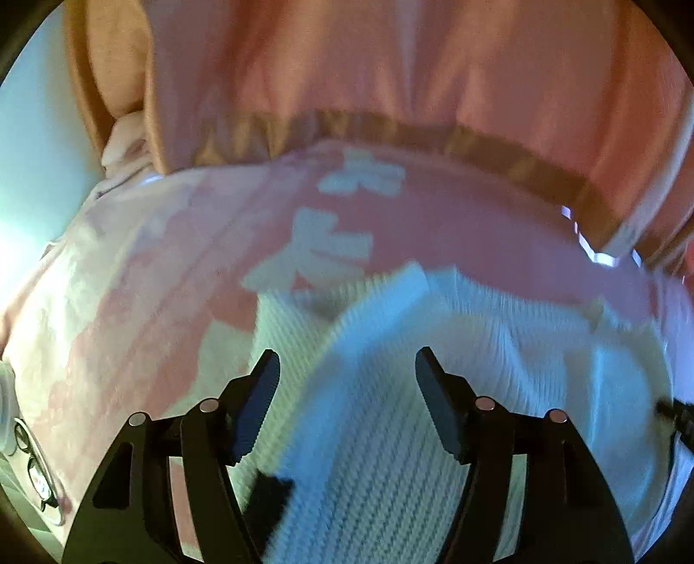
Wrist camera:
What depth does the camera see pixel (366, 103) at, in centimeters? 25.8 cm
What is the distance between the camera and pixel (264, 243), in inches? 9.6 in
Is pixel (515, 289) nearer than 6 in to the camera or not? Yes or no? no
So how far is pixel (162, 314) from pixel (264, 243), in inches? 4.6 in
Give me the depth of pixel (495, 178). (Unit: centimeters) 31.8 cm
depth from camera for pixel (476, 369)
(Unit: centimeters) 15.9 cm
